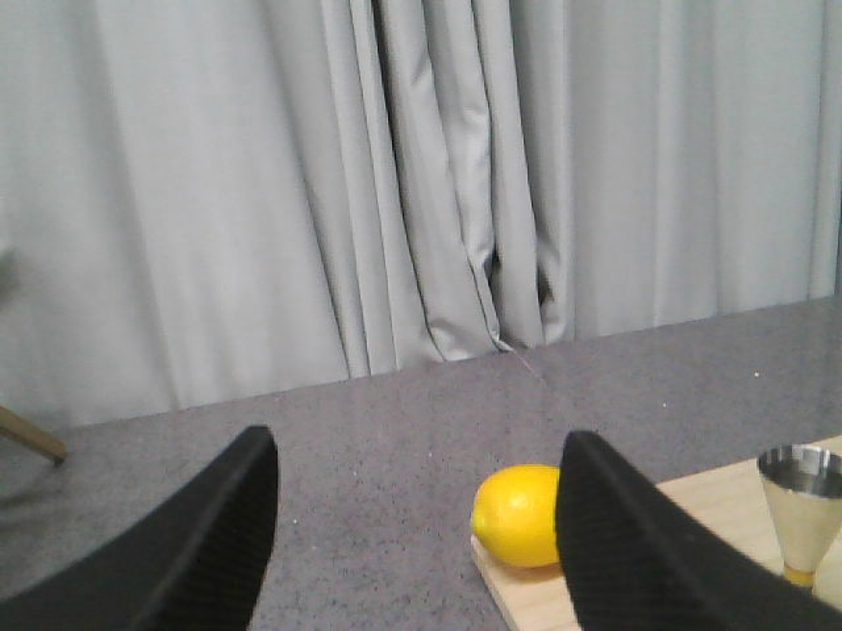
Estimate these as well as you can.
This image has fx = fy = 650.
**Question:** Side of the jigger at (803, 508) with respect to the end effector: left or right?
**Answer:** right

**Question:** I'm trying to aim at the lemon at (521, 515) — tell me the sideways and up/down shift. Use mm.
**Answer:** 66 mm right, then 205 mm down

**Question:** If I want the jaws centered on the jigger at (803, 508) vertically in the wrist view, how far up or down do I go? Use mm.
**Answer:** 139 mm down

